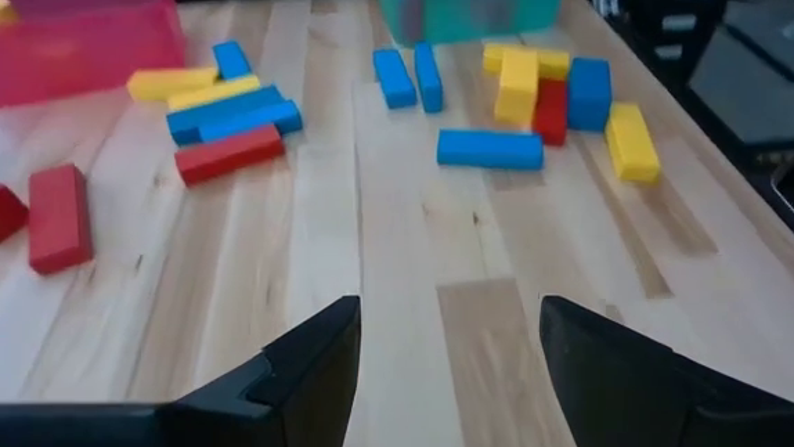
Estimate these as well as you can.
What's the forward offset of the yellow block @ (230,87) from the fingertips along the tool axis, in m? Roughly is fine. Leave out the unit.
0.30
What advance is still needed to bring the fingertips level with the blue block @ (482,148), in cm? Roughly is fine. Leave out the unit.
23
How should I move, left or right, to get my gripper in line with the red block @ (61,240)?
left
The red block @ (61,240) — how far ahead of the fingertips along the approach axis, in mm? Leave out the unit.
159
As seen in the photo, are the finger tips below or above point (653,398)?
above
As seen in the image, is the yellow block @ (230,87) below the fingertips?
no
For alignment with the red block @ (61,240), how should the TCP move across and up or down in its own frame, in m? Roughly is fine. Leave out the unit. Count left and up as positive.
[0.23, -0.04]
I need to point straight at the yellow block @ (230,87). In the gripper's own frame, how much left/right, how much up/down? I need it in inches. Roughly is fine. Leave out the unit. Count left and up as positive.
[6, 2]
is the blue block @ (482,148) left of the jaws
no
